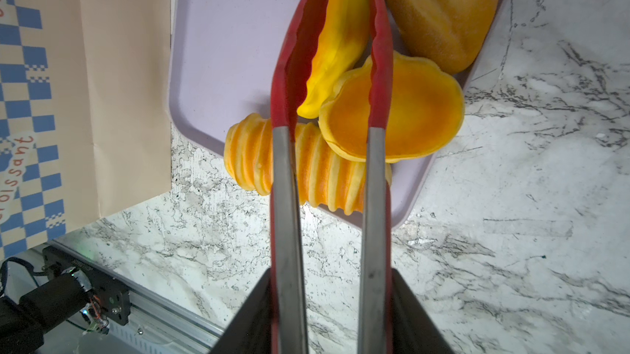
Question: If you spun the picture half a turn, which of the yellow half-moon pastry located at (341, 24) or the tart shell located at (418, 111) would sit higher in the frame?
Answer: the tart shell

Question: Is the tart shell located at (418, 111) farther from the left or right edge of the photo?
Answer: left

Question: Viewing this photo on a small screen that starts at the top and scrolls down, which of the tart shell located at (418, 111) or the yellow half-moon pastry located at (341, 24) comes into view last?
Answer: the tart shell

